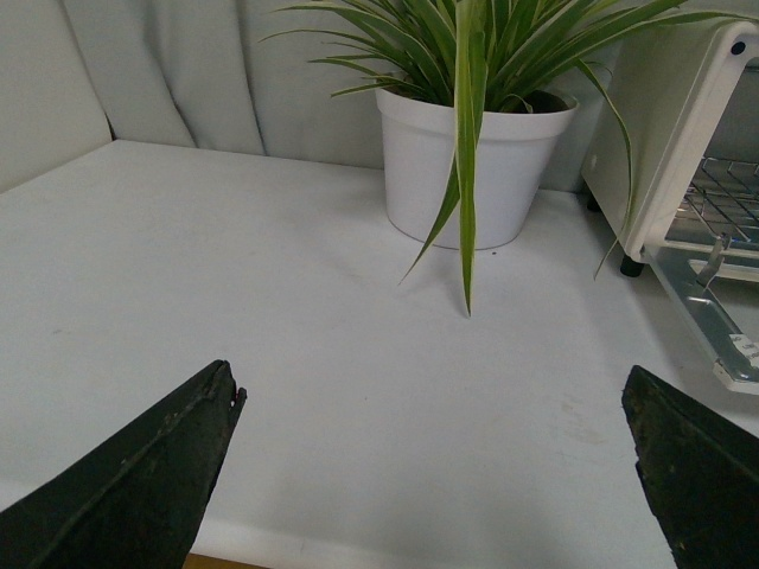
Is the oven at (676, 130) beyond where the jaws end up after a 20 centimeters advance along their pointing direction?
Yes

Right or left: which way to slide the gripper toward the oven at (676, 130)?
Right

